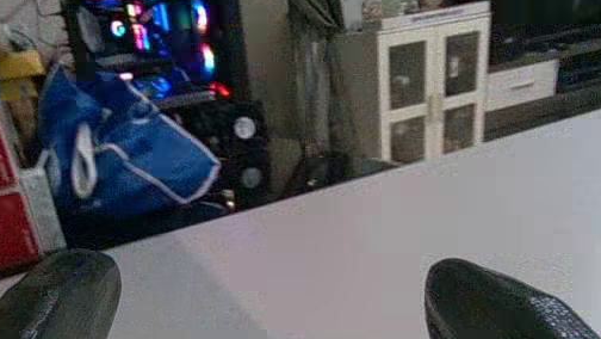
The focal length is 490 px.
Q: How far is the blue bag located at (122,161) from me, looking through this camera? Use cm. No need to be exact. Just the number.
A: 72
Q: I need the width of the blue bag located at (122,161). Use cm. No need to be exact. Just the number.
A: 24
